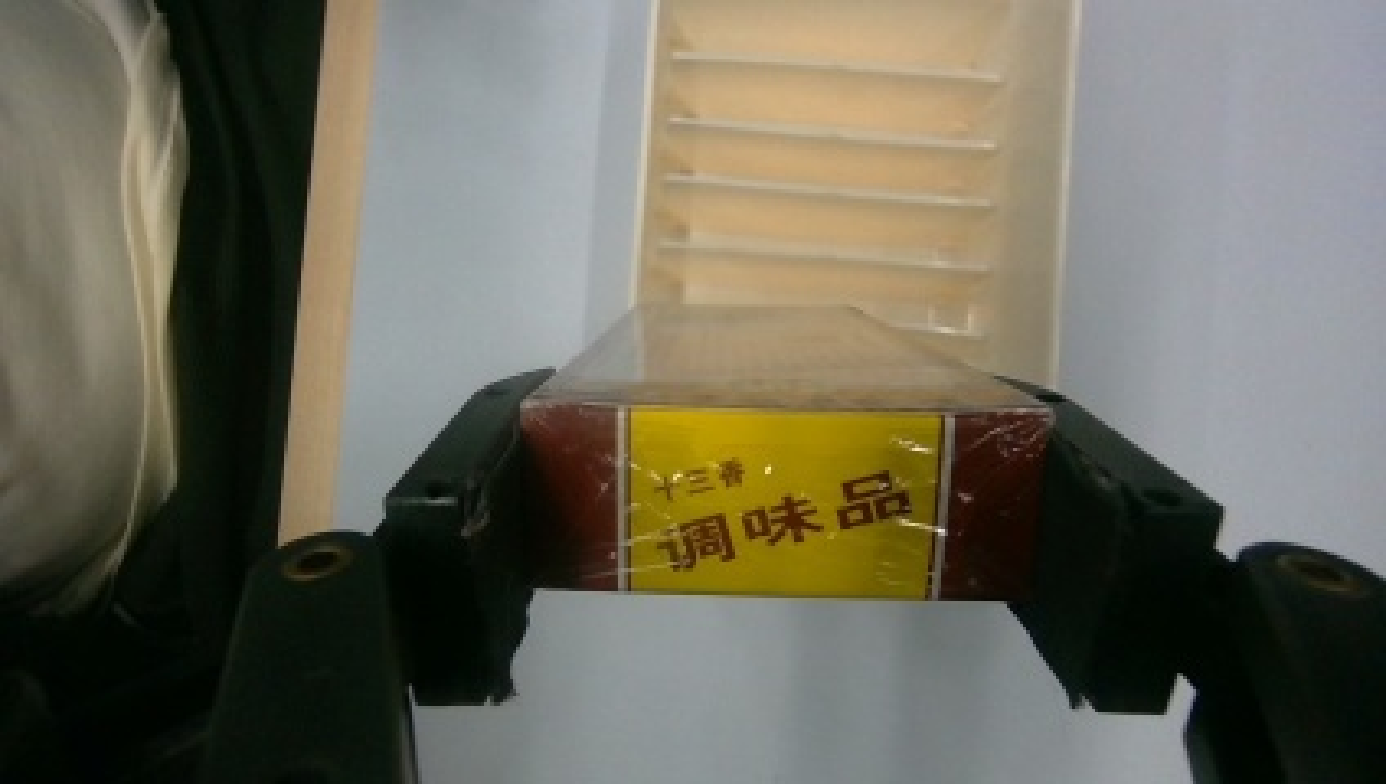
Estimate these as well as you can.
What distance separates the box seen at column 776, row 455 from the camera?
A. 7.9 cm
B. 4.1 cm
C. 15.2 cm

A

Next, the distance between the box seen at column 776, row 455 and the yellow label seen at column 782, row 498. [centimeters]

0.5 cm.

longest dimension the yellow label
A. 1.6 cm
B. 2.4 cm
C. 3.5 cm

C

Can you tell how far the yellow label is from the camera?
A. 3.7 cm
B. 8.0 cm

B

